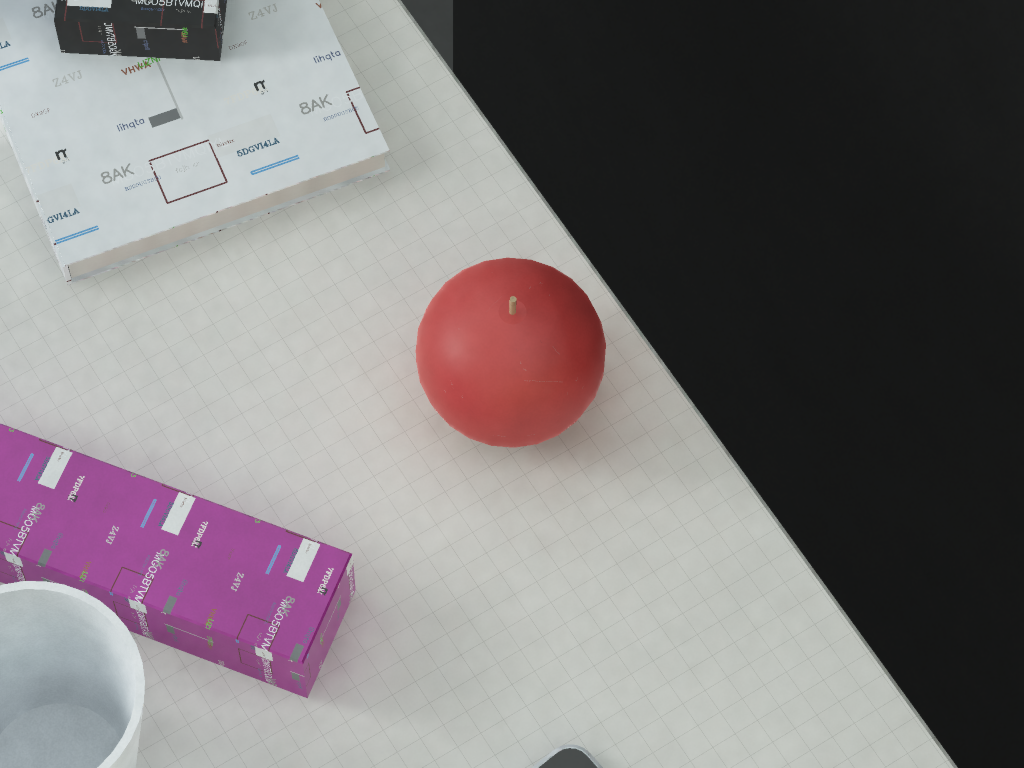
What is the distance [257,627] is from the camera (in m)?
1.02

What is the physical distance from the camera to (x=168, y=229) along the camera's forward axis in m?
1.12

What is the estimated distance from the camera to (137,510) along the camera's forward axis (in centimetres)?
103.8

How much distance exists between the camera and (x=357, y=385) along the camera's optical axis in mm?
1104

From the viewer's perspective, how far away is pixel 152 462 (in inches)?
42.84

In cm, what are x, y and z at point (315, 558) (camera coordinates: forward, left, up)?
(103.1, 7.3, -6.4)

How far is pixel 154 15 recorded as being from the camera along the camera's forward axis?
1129 millimetres

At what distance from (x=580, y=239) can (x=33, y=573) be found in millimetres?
918

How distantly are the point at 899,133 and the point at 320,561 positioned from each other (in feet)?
1.56

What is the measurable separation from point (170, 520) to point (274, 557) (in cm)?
4.2

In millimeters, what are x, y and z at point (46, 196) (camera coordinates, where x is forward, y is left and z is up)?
(1120, 187, 75)

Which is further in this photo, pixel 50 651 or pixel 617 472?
pixel 617 472

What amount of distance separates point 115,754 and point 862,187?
0.64 meters

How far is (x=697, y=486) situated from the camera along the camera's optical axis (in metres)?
1.09

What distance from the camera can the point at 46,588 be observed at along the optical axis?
970mm

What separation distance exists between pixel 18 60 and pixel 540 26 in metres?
0.67

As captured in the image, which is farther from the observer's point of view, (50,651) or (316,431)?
(316,431)

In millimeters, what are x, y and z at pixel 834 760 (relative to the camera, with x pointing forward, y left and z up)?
(1040, -120, -140)

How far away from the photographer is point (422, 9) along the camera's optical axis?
219.8cm

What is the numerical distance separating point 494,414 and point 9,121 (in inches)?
9.71
